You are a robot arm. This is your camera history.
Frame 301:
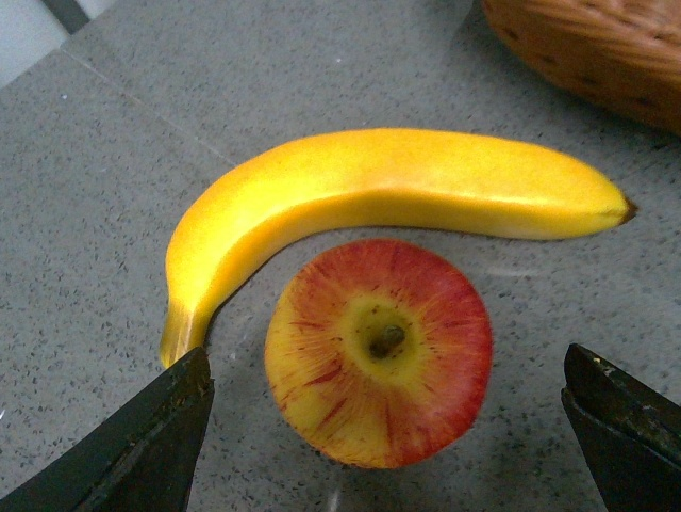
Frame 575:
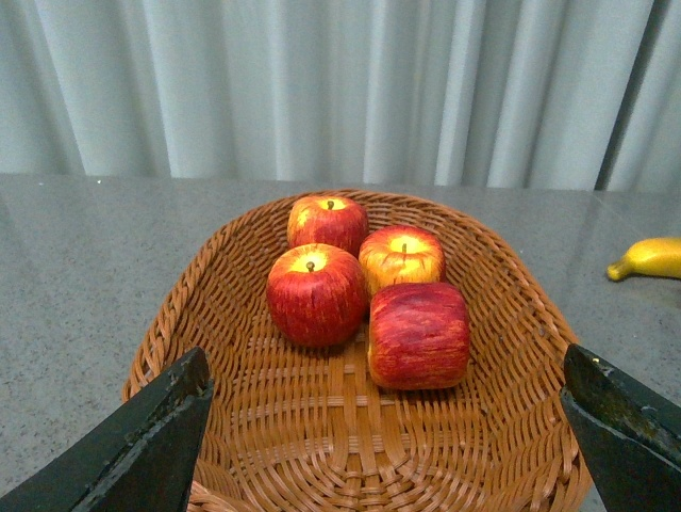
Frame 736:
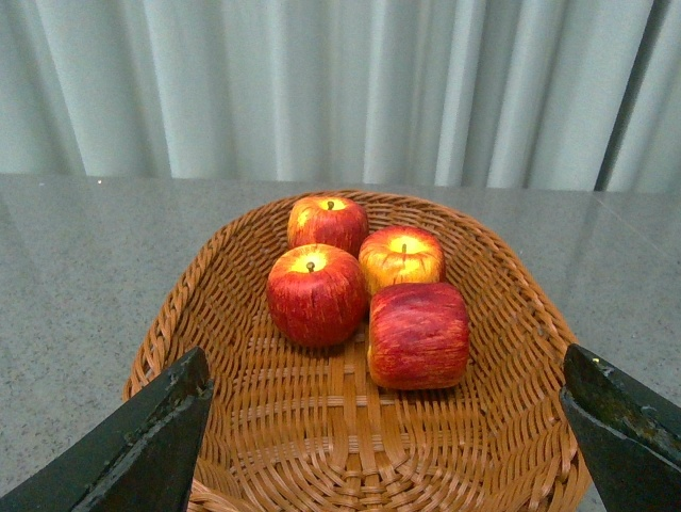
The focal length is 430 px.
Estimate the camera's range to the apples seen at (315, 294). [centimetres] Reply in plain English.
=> The apples seen at (315, 294) sit 27.4 centimeters from the camera.
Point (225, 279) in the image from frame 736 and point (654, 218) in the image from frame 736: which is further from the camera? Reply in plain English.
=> Comparing point (654, 218) in the image from frame 736 and point (225, 279) in the image from frame 736, the more distant object is point (654, 218) in the image from frame 736.
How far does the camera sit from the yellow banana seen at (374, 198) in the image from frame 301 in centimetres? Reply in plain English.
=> The distance from the camera to the yellow banana seen at (374, 198) in the image from frame 301 comes out to 16.9 centimeters.
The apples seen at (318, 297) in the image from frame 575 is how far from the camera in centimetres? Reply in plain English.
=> From the lens, the apples seen at (318, 297) in the image from frame 575 is about 27.3 centimeters away.
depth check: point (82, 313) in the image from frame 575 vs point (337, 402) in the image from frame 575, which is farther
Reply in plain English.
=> Between point (82, 313) in the image from frame 575 and point (337, 402) in the image from frame 575, the one lying at greater depth is point (82, 313) in the image from frame 575.
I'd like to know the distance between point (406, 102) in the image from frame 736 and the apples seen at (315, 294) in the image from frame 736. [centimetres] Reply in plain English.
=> The distance from point (406, 102) in the image from frame 736 to the apples seen at (315, 294) in the image from frame 736 is 44.4 centimeters.
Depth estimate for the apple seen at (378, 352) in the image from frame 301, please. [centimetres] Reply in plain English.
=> The camera is separated from the apple seen at (378, 352) in the image from frame 301 by 11.6 centimeters.
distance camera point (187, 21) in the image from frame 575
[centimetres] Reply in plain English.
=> The camera depth at point (187, 21) in the image from frame 575 is 55.8 centimeters.
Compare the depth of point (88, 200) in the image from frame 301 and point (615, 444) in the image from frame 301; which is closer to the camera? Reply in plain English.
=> Looking at point (88, 200) in the image from frame 301 and point (615, 444) in the image from frame 301, what sits nearer the lens is point (615, 444) in the image from frame 301.
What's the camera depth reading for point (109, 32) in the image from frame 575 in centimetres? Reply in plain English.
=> The distance from the camera to point (109, 32) in the image from frame 575 comes out to 58.3 centimeters.
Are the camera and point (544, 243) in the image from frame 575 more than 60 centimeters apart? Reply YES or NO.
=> NO
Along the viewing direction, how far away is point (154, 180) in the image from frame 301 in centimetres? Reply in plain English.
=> From where the picture was taken, point (154, 180) in the image from frame 301 is about 23.2 centimeters away.
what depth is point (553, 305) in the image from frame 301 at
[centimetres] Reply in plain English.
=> Relative to the camera, point (553, 305) in the image from frame 301 sits at a depth of 17.0 centimeters.
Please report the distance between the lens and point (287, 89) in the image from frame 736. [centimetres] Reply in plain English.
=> Point (287, 89) in the image from frame 736 lies at roughly 59.0 centimeters from the camera.
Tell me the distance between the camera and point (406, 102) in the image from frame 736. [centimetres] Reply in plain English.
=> The image puts point (406, 102) in the image from frame 736 at a depth of 62.0 centimeters.
